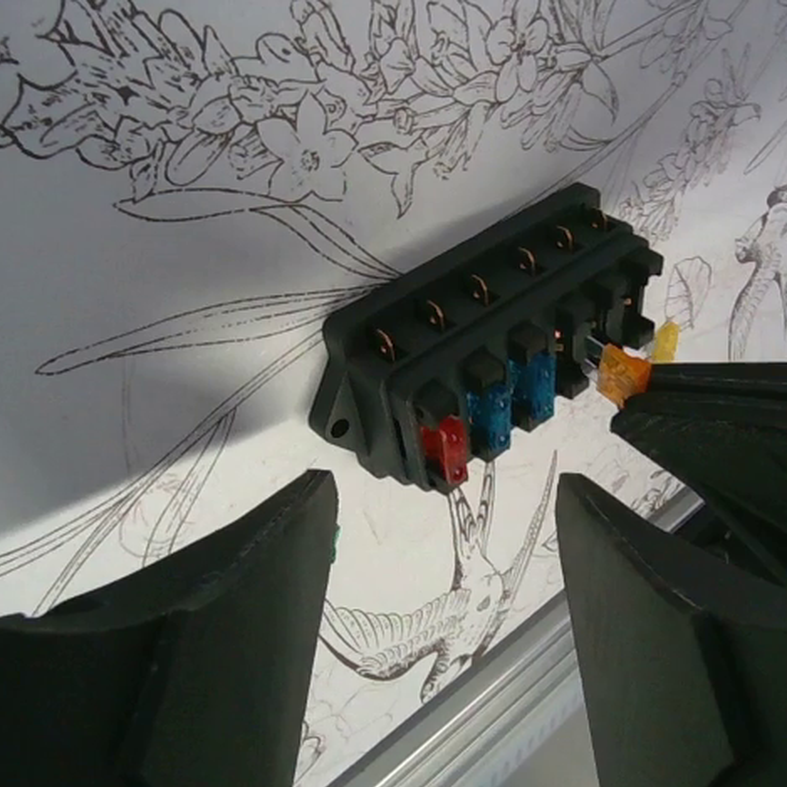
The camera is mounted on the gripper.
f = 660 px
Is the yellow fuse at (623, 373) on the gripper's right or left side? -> right
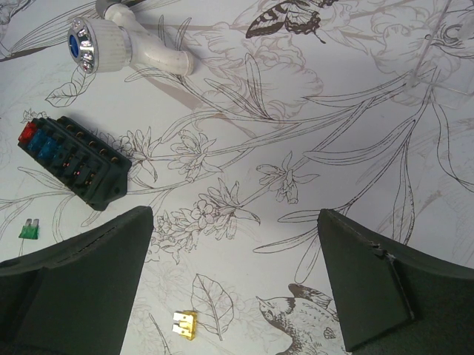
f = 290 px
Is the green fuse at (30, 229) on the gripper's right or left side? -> left
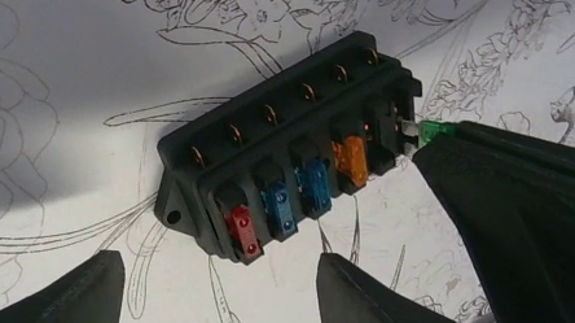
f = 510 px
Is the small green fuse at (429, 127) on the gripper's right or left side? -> right
